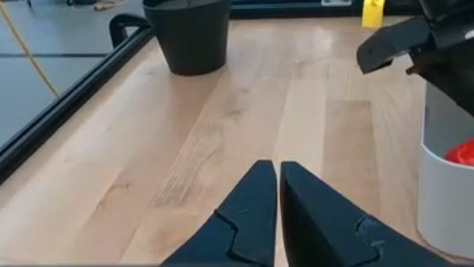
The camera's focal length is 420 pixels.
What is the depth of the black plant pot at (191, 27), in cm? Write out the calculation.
True size ≈ 9.5 cm
Opposite edges: (153, 29), (227, 29)
Size in pixels = 227 − 153 = 74 px
Distance from the camera = focal length × true size ÷ size in pixels = 420 × 9.5 ÷ 74 = 53.9 cm
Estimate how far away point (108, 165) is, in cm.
41.2
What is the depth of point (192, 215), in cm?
33.9
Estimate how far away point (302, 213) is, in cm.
8.2
